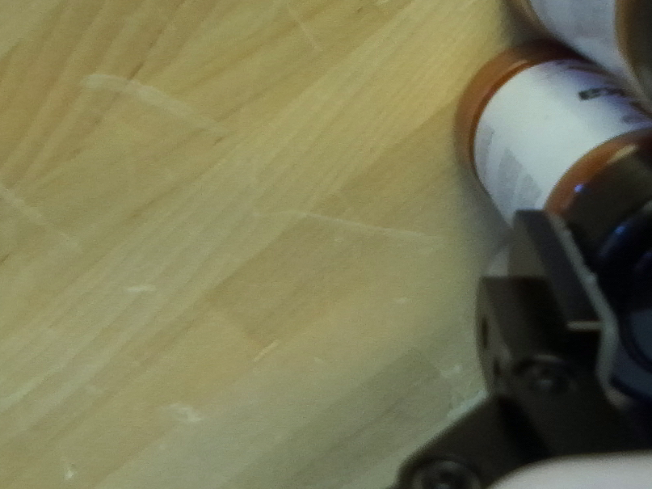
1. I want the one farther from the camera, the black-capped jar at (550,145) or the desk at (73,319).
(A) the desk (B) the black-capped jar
A
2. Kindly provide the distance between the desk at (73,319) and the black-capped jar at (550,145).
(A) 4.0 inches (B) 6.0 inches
B
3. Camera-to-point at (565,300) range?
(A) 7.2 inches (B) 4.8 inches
B
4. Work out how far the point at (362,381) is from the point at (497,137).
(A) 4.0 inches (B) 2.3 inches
A
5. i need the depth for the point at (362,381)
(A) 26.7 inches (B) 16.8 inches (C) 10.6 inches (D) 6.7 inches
C
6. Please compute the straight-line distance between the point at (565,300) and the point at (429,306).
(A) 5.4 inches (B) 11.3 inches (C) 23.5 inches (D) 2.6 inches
A
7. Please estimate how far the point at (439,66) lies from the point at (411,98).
0.4 inches
